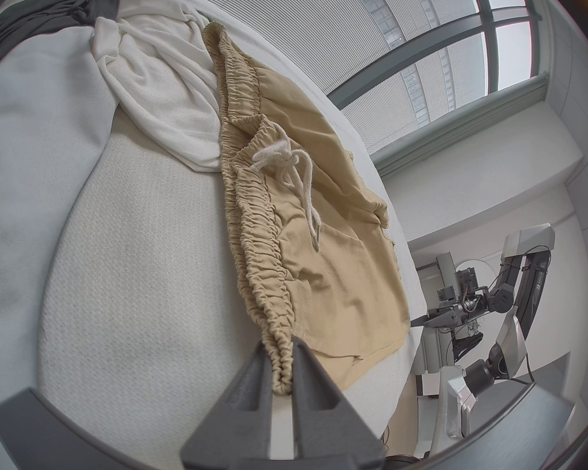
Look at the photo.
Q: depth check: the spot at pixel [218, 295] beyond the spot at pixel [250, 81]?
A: nope
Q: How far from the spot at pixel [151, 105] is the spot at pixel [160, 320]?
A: Best guess: 128 mm.
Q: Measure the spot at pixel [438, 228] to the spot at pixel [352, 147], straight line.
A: Roughly 1594 mm in a straight line.
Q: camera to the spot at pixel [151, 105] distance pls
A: Around 81 mm.
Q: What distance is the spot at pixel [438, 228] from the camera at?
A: It's about 1609 mm away.
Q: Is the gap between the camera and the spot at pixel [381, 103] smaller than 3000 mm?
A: yep
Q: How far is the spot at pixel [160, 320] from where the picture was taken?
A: About 63 mm.
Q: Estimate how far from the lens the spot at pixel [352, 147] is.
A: Depth: 662 mm.
